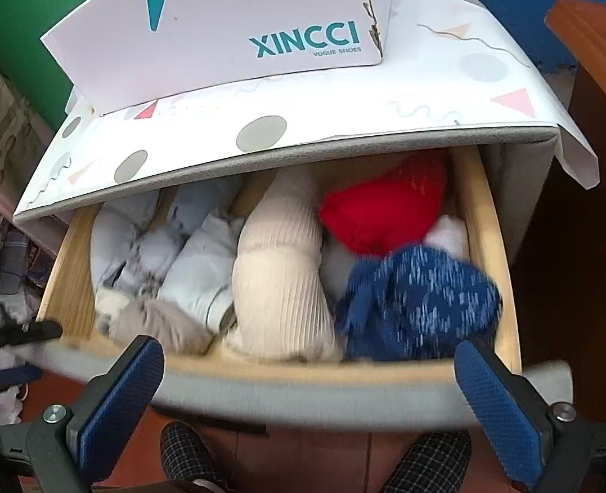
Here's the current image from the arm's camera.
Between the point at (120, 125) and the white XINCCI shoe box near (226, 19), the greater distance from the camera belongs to the point at (120, 125).
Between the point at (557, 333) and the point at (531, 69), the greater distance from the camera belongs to the point at (557, 333).
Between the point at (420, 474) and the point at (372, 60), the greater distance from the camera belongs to the point at (420, 474).
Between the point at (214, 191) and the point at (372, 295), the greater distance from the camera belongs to the point at (214, 191).
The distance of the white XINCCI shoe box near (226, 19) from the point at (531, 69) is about 19.6 cm.
